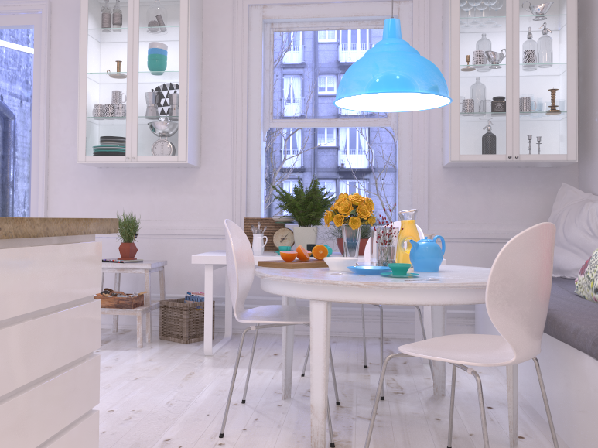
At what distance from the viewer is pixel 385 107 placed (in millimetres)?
3594

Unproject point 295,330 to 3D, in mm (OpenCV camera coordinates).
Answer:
(-25, 779, 5089)

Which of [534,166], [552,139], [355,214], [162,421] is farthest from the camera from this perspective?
[534,166]

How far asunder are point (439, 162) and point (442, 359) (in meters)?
3.21

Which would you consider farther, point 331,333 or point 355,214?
point 331,333

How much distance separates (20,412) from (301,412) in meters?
1.74

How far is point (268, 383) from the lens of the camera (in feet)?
11.7

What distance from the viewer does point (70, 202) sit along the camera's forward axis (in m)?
5.29

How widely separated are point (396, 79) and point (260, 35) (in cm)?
237

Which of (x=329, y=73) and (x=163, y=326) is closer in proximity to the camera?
(x=163, y=326)

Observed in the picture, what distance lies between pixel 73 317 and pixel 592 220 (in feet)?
11.8

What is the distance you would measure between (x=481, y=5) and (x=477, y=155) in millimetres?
1003

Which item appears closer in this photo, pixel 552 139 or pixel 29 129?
pixel 552 139

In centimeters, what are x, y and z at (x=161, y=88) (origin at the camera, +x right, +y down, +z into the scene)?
(-98, -96, 481)

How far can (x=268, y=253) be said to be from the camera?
4.53 m

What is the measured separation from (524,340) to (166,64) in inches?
139

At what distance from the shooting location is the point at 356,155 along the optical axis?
8413mm

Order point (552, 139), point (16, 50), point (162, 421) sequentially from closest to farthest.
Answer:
1. point (162, 421)
2. point (552, 139)
3. point (16, 50)

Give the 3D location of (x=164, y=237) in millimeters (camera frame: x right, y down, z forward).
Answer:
(-1031, 106, 5218)

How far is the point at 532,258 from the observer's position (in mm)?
2001

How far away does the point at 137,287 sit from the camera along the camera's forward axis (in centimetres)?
524

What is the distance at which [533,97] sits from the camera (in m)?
4.58

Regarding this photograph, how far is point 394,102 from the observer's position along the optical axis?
141 inches
